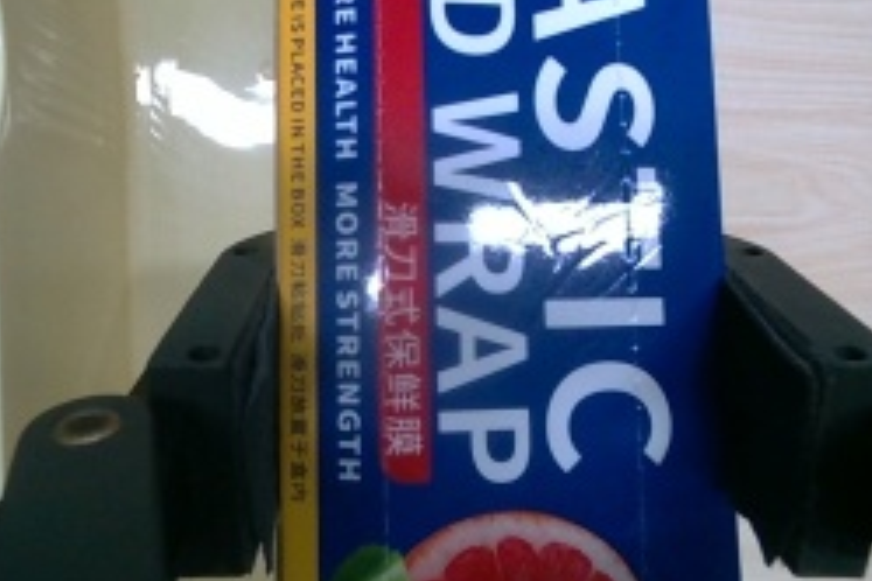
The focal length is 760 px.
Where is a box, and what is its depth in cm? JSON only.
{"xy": [509, 516], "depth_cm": 8.3}
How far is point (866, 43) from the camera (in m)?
0.434
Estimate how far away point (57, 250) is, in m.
0.265
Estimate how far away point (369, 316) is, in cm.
8.5
